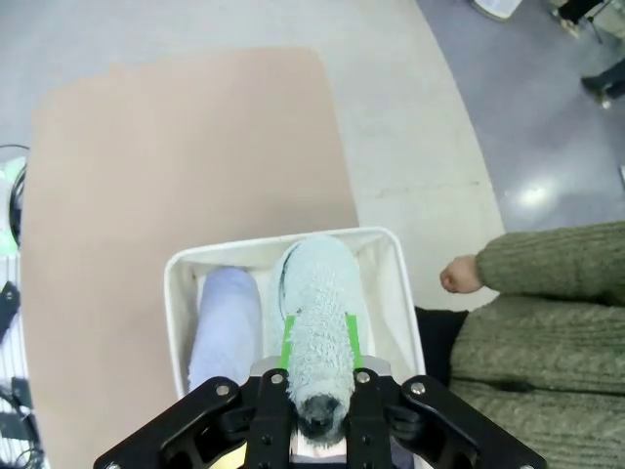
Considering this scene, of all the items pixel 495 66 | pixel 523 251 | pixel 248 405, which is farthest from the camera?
pixel 495 66

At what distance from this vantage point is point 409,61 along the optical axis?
5.754 ft

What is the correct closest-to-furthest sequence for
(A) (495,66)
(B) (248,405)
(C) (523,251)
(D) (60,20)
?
(B) (248,405), (C) (523,251), (D) (60,20), (A) (495,66)

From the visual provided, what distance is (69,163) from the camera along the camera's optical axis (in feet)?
1.694

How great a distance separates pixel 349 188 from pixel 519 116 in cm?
179.2

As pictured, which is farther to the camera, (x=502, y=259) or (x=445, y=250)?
(x=445, y=250)

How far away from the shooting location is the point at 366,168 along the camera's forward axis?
1.540m

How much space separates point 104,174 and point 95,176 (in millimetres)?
20

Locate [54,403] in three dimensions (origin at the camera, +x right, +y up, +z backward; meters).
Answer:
(-0.427, -0.262, -0.420)

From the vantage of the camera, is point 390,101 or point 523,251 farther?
point 390,101

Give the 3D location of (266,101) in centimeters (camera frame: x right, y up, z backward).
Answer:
(-9.1, 25.3, -59.9)

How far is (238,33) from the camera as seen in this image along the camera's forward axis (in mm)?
1607

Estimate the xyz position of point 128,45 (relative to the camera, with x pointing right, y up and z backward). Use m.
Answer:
(-0.962, 1.003, -1.436)

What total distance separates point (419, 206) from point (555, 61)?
1920 millimetres

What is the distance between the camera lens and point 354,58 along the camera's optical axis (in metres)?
1.695

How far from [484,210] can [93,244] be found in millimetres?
1615

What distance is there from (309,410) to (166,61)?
705 millimetres

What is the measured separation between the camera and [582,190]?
1740 mm

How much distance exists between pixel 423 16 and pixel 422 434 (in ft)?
7.957

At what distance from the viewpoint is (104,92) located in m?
0.558

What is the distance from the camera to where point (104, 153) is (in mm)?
532

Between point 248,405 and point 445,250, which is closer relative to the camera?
point 248,405

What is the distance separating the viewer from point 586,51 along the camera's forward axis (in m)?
2.221
